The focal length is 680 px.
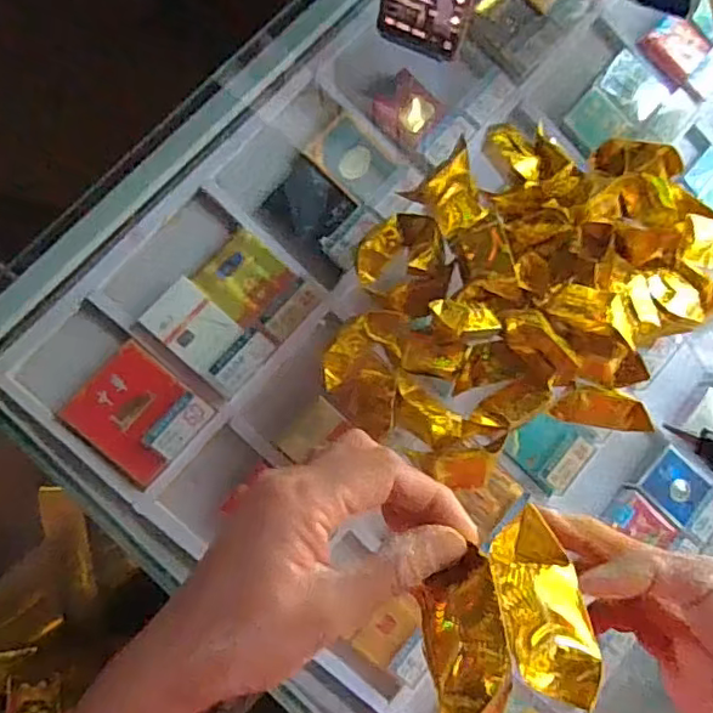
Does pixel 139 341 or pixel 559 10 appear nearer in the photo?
pixel 139 341

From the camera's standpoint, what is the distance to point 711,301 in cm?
48.4

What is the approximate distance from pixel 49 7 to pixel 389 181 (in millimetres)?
1418

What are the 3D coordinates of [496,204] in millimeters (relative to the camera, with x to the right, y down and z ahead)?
(106, -114, 516)

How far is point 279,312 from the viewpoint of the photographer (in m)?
0.57

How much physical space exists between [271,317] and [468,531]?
1.114ft

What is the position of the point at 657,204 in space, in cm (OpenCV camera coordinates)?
(21.9, -11.0, 49.3)

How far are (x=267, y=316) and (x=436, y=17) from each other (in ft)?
0.89

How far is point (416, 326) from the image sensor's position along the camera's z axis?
499 millimetres

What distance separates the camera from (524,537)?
264 mm

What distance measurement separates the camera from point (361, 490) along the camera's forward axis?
25.9 cm

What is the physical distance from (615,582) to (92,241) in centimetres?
47.1

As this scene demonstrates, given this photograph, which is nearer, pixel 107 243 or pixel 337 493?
pixel 337 493

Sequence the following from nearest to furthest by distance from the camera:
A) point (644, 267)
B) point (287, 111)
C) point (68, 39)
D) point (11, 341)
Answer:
point (644, 267)
point (11, 341)
point (287, 111)
point (68, 39)

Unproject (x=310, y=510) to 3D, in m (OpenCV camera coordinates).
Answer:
(-0.017, 0.057, 0.248)

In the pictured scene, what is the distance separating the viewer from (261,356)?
1.858ft

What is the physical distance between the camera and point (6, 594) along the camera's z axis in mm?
847

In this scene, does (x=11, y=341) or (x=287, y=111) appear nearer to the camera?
(x=11, y=341)

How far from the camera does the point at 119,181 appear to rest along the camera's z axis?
0.55 m

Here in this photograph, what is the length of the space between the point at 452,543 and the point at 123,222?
1.371 feet

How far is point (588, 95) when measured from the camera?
0.65 metres

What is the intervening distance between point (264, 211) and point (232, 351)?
4.95 inches

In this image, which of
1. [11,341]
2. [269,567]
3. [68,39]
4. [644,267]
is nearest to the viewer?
[269,567]
